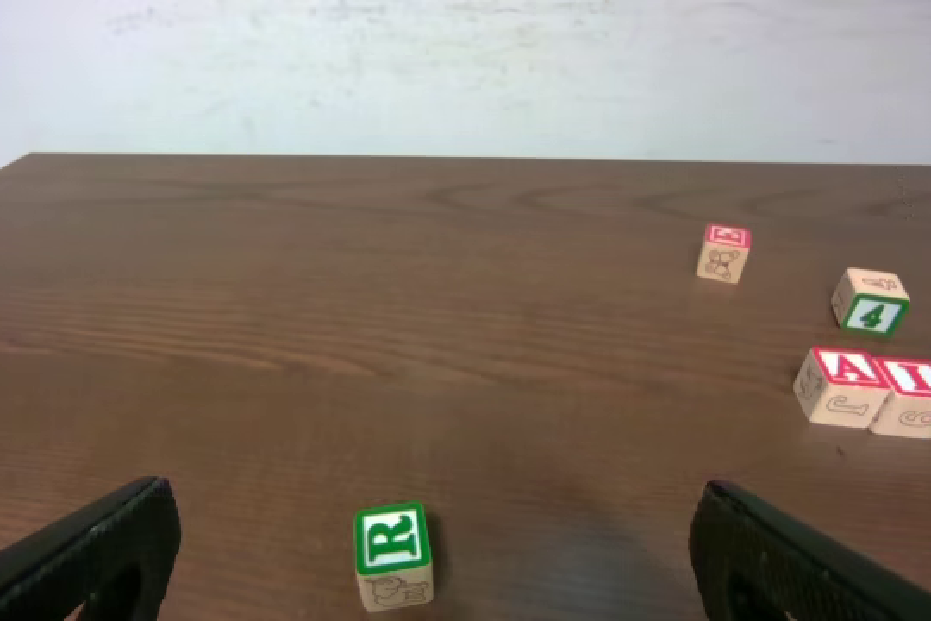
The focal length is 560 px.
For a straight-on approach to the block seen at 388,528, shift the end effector 1.6 cm left and 11.1 cm down.
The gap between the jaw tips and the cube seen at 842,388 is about 29.0 cm.
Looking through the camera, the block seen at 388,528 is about 23.2 cm away.
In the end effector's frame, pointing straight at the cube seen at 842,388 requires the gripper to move down.
